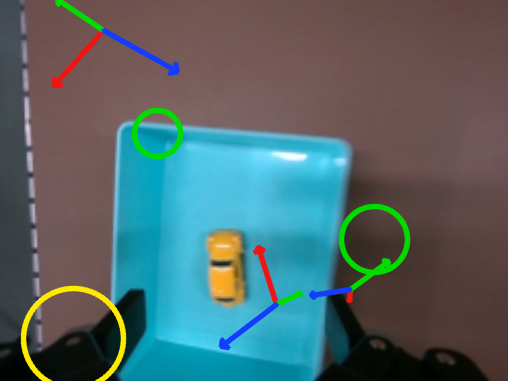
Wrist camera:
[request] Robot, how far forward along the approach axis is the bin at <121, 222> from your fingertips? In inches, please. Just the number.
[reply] 7.8
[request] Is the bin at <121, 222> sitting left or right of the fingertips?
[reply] left
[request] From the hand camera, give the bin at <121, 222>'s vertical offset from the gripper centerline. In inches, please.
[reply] 0.4 up
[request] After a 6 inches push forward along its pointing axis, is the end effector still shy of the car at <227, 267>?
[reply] Yep.
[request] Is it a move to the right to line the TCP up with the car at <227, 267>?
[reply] Nope.
